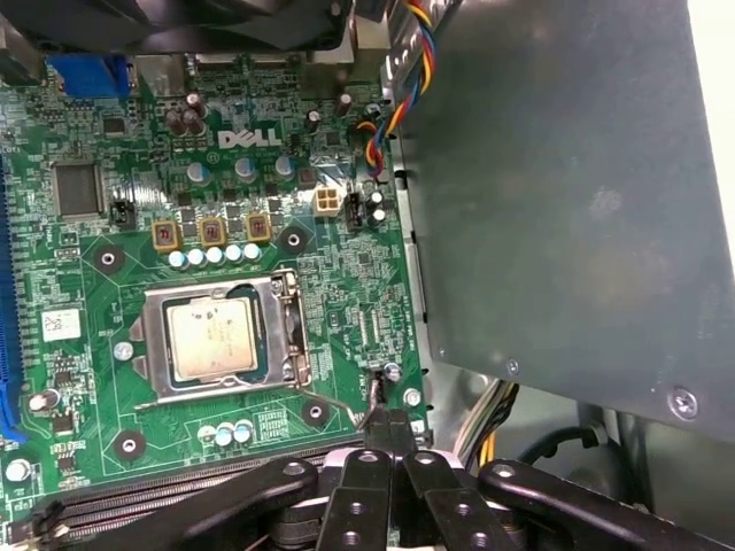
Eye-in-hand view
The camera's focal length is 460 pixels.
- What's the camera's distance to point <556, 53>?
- 10.7cm
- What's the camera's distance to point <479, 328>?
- 16.6cm
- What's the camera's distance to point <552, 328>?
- 12.3cm
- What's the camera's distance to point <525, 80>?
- 12.1cm
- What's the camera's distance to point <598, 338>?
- 10.6cm
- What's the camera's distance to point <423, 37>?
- 13.5cm
